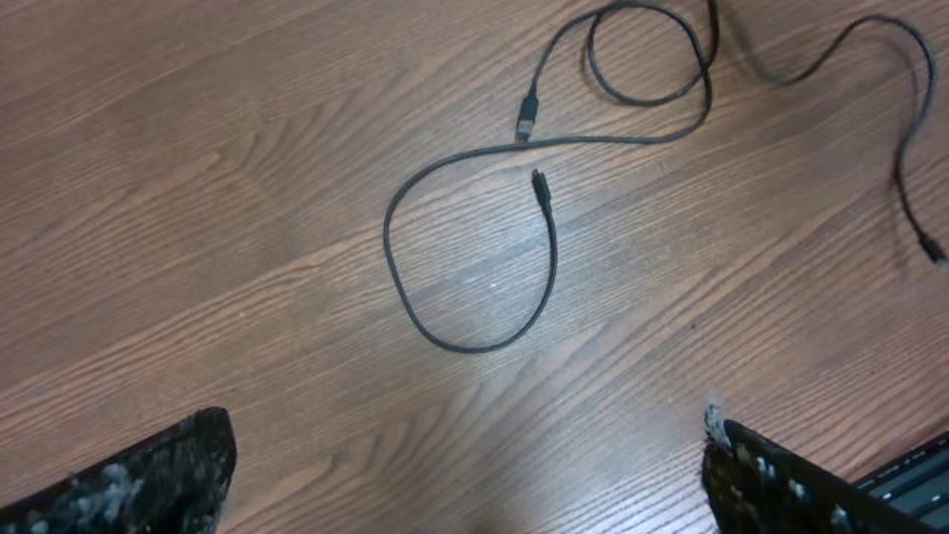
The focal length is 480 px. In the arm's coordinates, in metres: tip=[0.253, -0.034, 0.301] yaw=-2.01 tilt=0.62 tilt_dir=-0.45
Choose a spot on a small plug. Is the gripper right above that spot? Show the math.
Small plug: at (528, 106)
Going straight down, the gripper lands at: (470, 369)
Offset right in the image ≈ 0.050 m
Offset up in the image ≈ 0.231 m
Image right, in the arm's axes = (cos(yaw), sin(yaw)) = (cos(-2.01), sin(-2.01)) = (-0.425, -0.905)
Image up, in the arm's axes = (-sin(yaw), cos(yaw)) = (0.905, -0.425)
Move = offset right × image right + offset up × image up = 0.050 × (-0.425, -0.905) + 0.231 × (0.905, -0.425) = (0.188, -0.143) m
New position = tip + move = (0.253, -0.034) + (0.188, -0.143) = (0.441, -0.177) m
Length of the move = √(0.188² + (-0.143)²) = 0.236 m
Lined up (within 0.02 m)? 0.236 ≥ 0.02, so no
